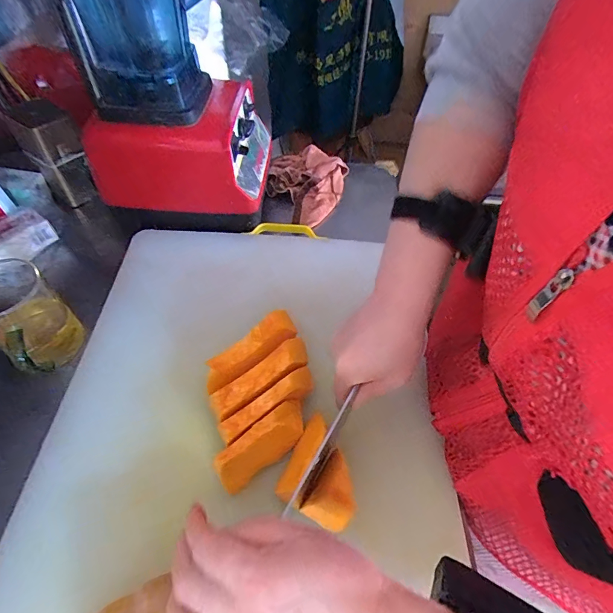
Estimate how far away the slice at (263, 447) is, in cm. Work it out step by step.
Endpoints: (219, 478), (302, 414)
Real size ~ 9.9 cm
Size in the image = sqrt((302 - 219)**2 + (478 - 414)**2) = 105 px
Focal length ~ 390 px
Depth = focal length * real size / size in the image = 390 * 9.9 / 105 = 36.8 cm
